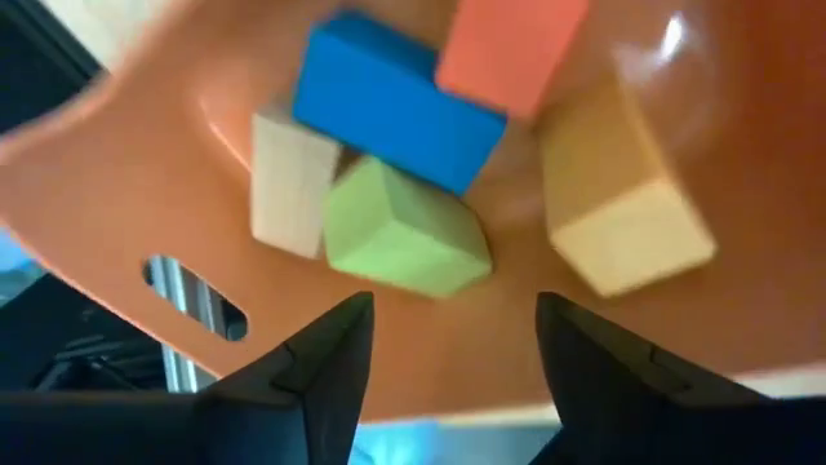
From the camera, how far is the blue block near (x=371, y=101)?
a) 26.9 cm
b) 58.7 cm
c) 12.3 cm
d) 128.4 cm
c) 12.3 cm
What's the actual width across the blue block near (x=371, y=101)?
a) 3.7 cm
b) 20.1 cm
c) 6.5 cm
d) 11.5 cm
a) 3.7 cm
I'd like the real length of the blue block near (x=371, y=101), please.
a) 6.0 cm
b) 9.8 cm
a) 6.0 cm
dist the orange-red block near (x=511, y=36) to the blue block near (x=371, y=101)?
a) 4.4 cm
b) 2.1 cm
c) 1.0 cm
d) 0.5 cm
a) 4.4 cm
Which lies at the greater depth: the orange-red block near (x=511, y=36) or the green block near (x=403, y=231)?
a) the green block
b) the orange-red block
a) the green block
